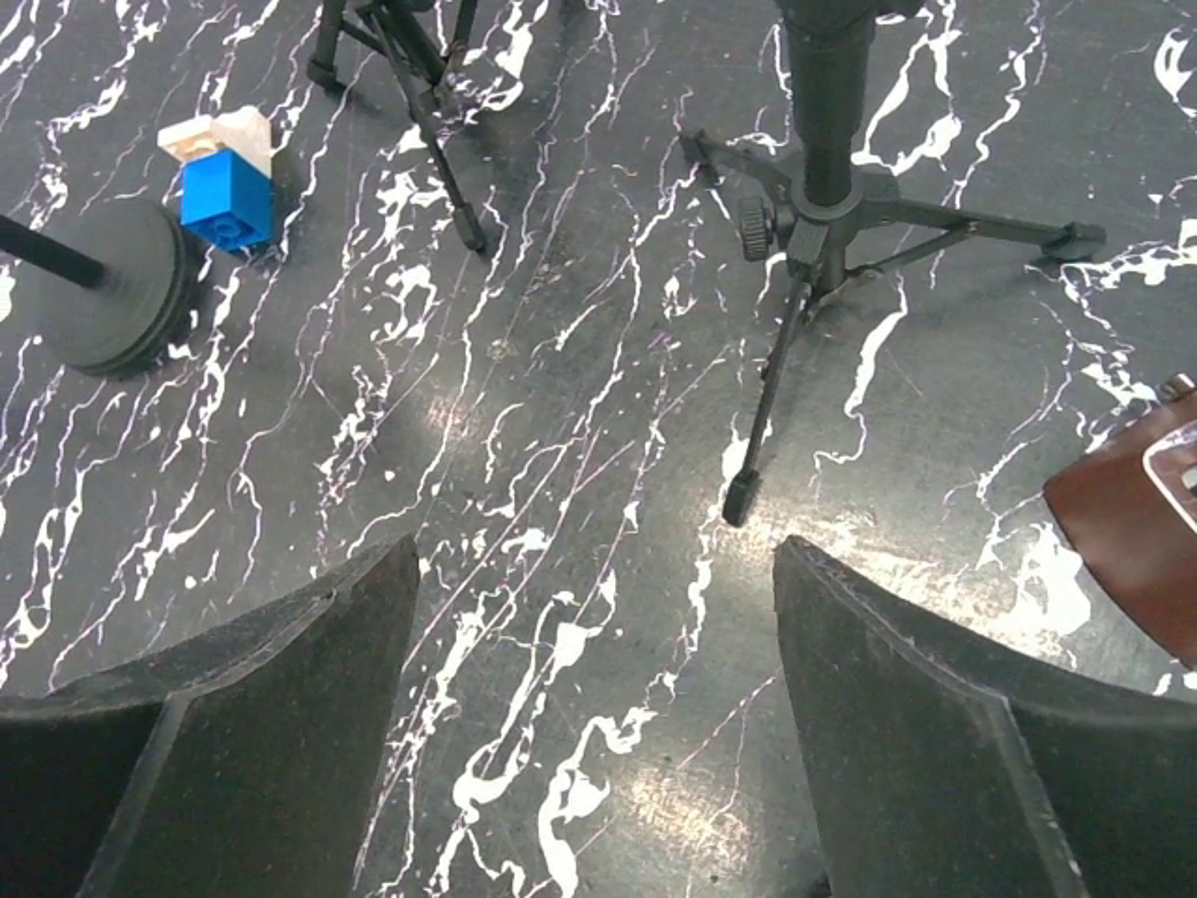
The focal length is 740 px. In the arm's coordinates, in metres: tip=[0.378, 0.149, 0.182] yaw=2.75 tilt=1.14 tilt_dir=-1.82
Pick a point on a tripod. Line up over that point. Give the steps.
Tripod: pixel (825, 201)
Going straight down, the gripper lands at: (711, 600)
Error right in the picture ≈ 0.054 m
Error up in the picture ≈ 0.118 m
Picture right, in the arm's axes = (cos(yaw), sin(yaw)) = (cos(2.75), sin(2.75)) = (-0.924, 0.382)
Picture up, in the arm's axes = (-sin(yaw), cos(yaw)) = (-0.382, -0.924)
Move = error right × picture right + error up × picture up = 0.054 × (-0.924, 0.382) + 0.118 × (-0.382, -0.924) = (-0.095, -0.088) m
Target = tip + move = (0.378, 0.149) + (-0.095, -0.088) = (0.283, 0.061) m
Length of the move = √((-0.095)² + (-0.088)²) = 0.129 m
Already lined up (within 0.02 m)? 0.129 ≥ 0.02, so no
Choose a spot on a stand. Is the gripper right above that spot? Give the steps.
Stand: pixel (115, 298)
Going straight down, the gripper lands at: (711, 600)
Error right in the picture ≈ -0.327 m
Error up in the picture ≈ 0.170 m
Picture right, in the arm's axes = (cos(yaw), sin(yaw)) = (cos(2.75), sin(2.75)) = (-0.924, 0.382)
Picture up, in the arm's axes = (-sin(yaw), cos(yaw)) = (-0.382, -0.924)
Move = error right × picture right + error up × picture up = -0.327 × (-0.924, 0.382) + 0.170 × (-0.382, -0.924) = (0.237, -0.282) m
Target = tip + move = (0.378, 0.149) + (0.237, -0.282) = (0.615, -0.133) m
Length of the move = √(0.237² + (-0.282)²) = 0.368 m
Lined up (within 0.02 m)? 0.368 ≥ 0.02, so no
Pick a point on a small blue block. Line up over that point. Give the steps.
Small blue block: pixel (227, 191)
Going straight down, the gripper lands at: (711, 600)
Error right in the picture ≈ -0.242 m
Error up in the picture ≈ 0.213 m
Picture right, in the arm's axes = (cos(yaw), sin(yaw)) = (cos(2.75), sin(2.75)) = (-0.924, 0.382)
Picture up, in the arm's axes = (-sin(yaw), cos(yaw)) = (-0.382, -0.924)
Move = error right × picture right + error up × picture up = -0.242 × (-0.924, 0.382) + 0.213 × (-0.382, -0.924) = (0.142, -0.289) m
Target = tip + move = (0.378, 0.149) + (0.142, -0.289) = (0.520, -0.140) m
Length of the move = √(0.142² + (-0.289)²) = 0.322 m
Already lined up (within 0.02 m)? 0.322 ≥ 0.02, so no
